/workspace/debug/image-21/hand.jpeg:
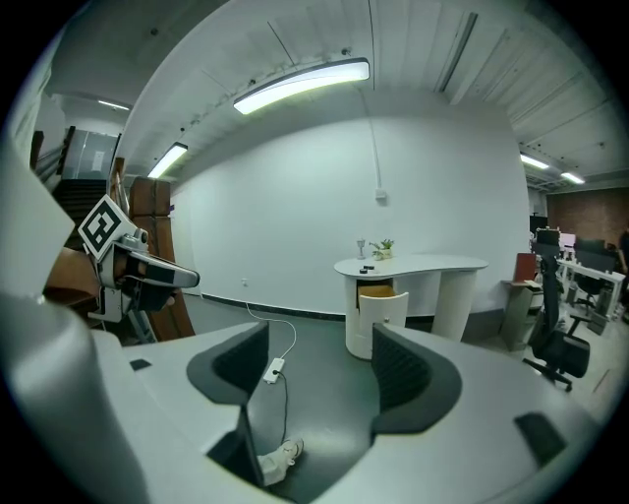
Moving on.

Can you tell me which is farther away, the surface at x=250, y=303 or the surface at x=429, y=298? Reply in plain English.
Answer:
Between the surface at x=429, y=298 and the surface at x=250, y=303, the one that lies farther from the camera is the surface at x=250, y=303.
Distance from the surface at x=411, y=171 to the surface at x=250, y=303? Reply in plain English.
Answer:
In the real scene, the surface at x=250, y=303 and the surface at x=411, y=171 are separated by 2.58 m, point to point.
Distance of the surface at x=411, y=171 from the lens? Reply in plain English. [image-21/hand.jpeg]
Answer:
The surface at x=411, y=171 lies at roughly 1.21 m from the camera.
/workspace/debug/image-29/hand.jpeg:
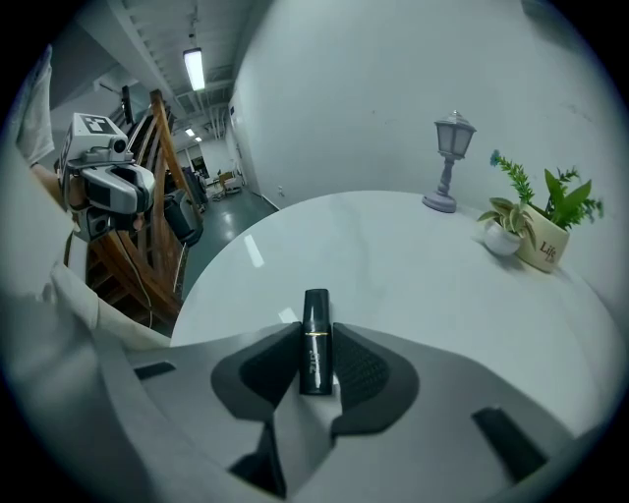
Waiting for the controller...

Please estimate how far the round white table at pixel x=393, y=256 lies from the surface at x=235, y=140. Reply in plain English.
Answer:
A straight line from the round white table at pixel x=393, y=256 to the surface at x=235, y=140 would be 3.97 m long.
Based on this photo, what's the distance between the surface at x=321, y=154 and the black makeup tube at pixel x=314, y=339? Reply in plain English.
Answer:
Between the surface at x=321, y=154 and the black makeup tube at pixel x=314, y=339, the distance is 0.88 m.
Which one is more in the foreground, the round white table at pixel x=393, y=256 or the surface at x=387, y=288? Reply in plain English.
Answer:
Between the surface at x=387, y=288 and the round white table at pixel x=393, y=256, the nearer to the camera turns out to be the surface at x=387, y=288.
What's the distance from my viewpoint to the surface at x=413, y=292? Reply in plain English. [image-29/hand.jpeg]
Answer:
From the lens, the surface at x=413, y=292 is about 0.13 m away.
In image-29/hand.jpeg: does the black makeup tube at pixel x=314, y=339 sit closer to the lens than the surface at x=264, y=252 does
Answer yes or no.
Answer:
yes
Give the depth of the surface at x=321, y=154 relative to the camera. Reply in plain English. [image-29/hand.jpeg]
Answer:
The z-distance from the camera to the surface at x=321, y=154 is 0.74 m.
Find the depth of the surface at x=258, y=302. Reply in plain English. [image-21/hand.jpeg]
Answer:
The surface at x=258, y=302 has a depth from the camera of 1.96 m.
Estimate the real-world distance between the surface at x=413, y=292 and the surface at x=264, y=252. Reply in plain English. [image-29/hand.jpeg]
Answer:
The estimated distance from the surface at x=264, y=252 to the surface at x=413, y=292 is 0.18 m.
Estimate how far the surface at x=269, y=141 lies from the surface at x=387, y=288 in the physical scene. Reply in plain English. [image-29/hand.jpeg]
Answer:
The segment joining the surface at x=387, y=288 and the surface at x=269, y=141 has a length of 1.74 m.
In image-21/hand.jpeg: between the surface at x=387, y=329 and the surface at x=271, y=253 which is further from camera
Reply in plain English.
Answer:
Seen from the camera, of the surface at x=387, y=329 and the surface at x=271, y=253 the further one is the surface at x=271, y=253.
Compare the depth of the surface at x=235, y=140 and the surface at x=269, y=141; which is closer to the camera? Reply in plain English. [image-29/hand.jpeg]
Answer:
When the surface at x=235, y=140 and the surface at x=269, y=141 are compared by distance to the camera, the closer is the surface at x=269, y=141.
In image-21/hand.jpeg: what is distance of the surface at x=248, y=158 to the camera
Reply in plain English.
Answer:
Along the camera's viewing axis, the surface at x=248, y=158 is 1.69 m out.
